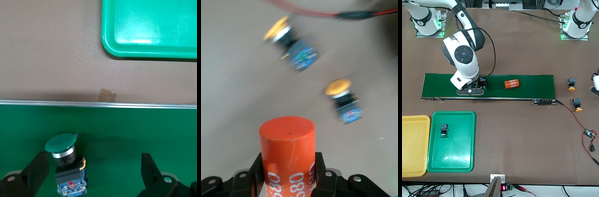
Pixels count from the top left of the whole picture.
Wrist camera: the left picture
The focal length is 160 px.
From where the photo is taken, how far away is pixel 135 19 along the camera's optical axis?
256 mm

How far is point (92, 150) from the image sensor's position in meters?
0.219

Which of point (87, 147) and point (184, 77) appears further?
point (184, 77)

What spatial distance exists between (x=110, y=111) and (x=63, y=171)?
0.091m

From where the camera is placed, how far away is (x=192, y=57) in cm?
24.4

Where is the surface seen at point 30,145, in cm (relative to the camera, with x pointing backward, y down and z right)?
(-21.8, 6.3, -9.1)

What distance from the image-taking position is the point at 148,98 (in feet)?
0.913

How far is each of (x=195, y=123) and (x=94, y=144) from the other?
0.471ft

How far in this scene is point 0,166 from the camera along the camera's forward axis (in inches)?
8.75

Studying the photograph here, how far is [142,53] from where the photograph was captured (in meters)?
0.241

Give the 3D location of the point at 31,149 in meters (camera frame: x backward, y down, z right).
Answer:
(-0.218, 0.069, -0.090)

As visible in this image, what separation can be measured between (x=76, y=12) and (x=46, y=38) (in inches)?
2.53

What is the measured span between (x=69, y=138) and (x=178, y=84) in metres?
0.207

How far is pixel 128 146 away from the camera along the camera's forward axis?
0.218 metres

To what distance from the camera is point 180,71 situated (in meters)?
0.270

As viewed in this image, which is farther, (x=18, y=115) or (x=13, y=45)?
(x=13, y=45)

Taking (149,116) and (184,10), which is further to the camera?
(184,10)
